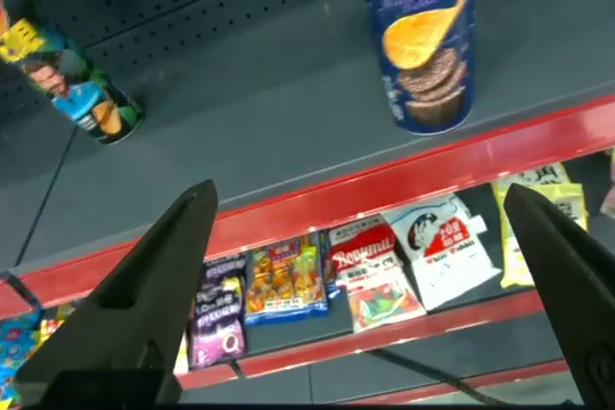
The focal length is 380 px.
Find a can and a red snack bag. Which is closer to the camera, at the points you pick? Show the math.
Can: at (25, 40), depth ≈ 33.3 cm
Red snack bag: at (367, 265), depth ≈ 65.6 cm
Compare the depths: 33.3 < 65.6
Closer to the camera: can
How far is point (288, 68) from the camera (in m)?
0.40
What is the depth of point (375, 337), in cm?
64.5
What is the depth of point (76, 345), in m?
0.07
